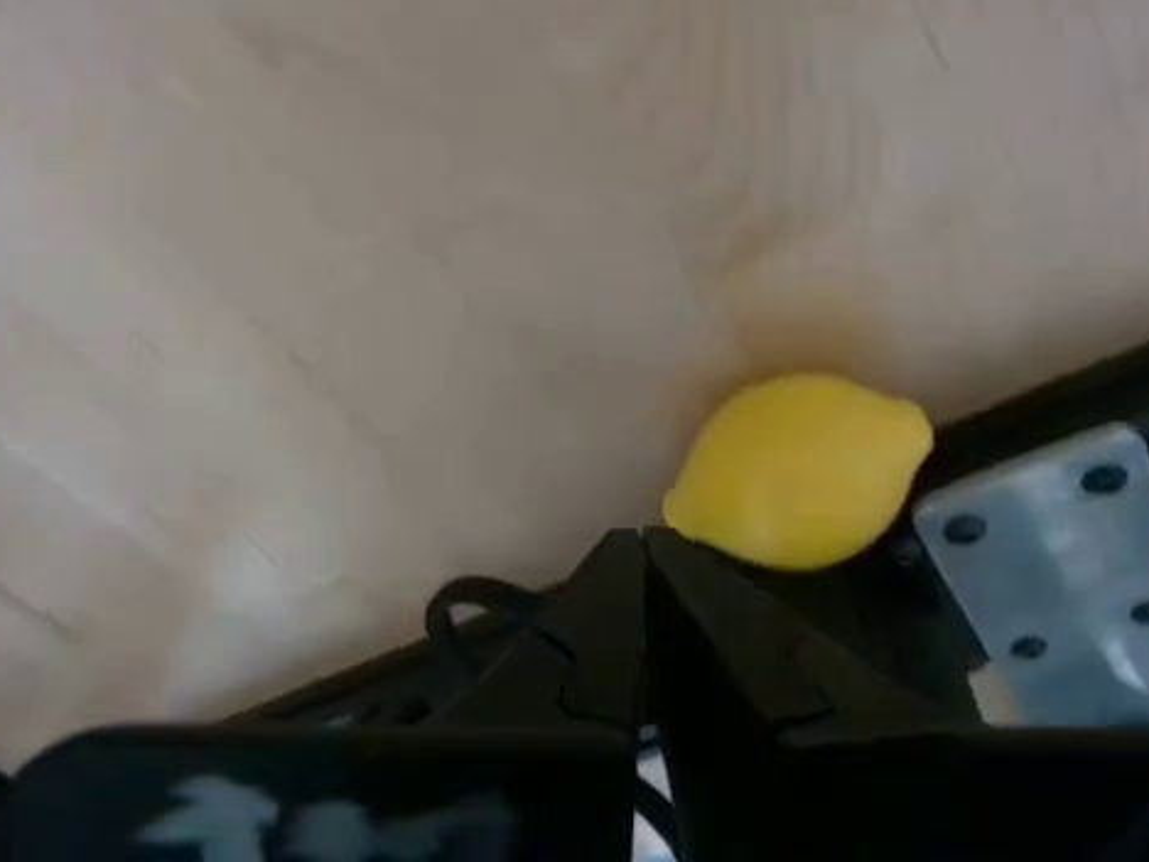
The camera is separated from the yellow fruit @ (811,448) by 17.9 cm.
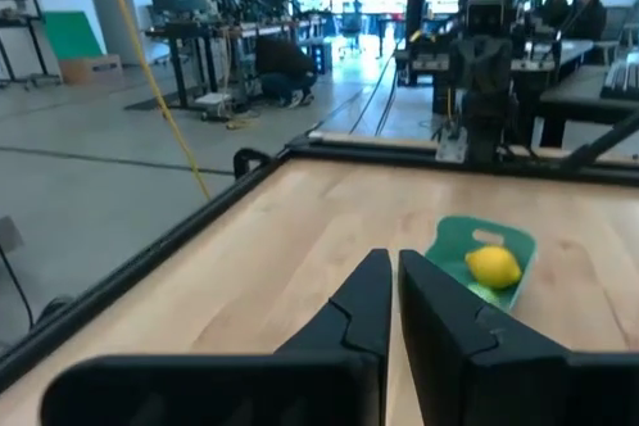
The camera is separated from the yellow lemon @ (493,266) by 40.7 cm.
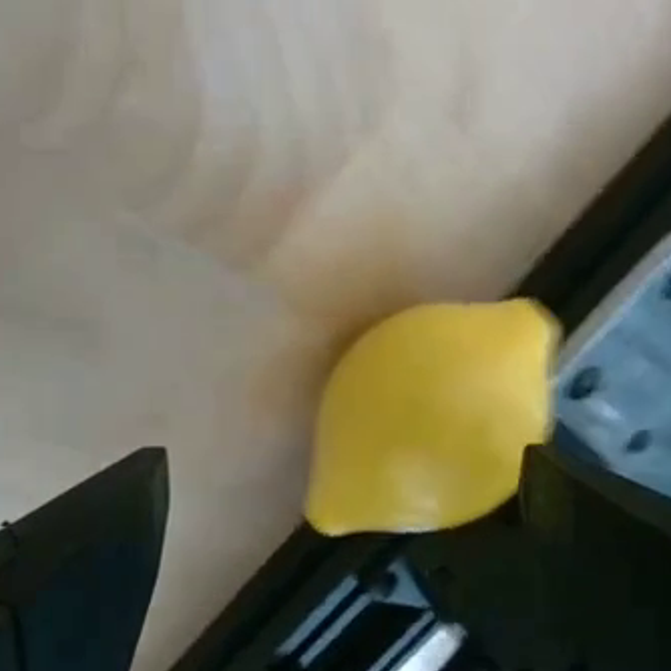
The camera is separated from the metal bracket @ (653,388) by 17.3 cm.
